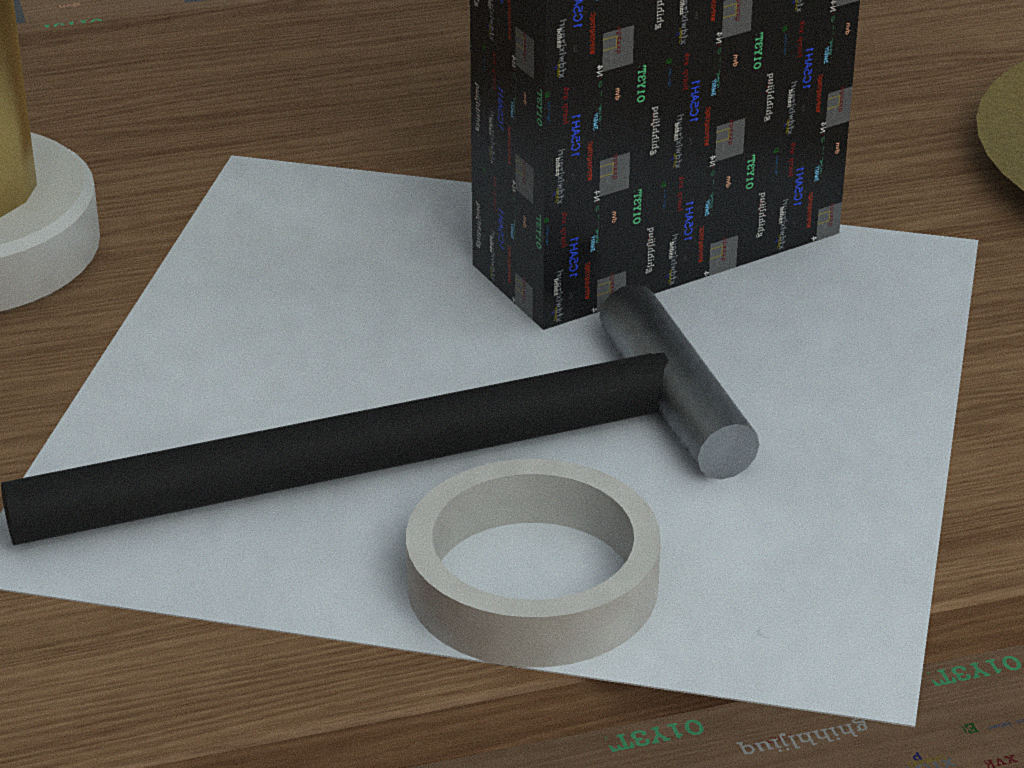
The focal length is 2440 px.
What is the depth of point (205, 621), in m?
0.915
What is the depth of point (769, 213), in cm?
111.2
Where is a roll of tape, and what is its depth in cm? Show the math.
Pixel: (533, 620)
Edge pixels: (407, 563), (659, 563)
Apparent span = 659 − 407 = 252 px
Real span ≈ 9.3 cm
Depth = focal length × real span / apparent span = 2440 × 9.3 / 252 = 90.0 cm
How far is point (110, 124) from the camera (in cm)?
123.2
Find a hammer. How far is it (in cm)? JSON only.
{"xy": [410, 433], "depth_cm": 97.8}
